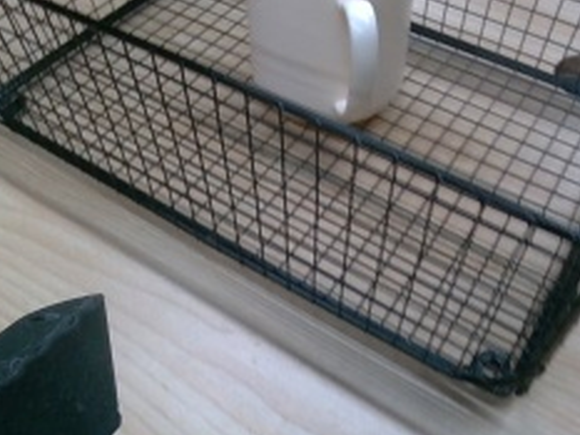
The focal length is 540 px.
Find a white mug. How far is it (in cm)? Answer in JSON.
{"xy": [327, 43], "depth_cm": 24.1}
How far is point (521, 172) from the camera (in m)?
0.284
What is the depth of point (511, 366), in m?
0.215
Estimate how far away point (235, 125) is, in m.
0.300
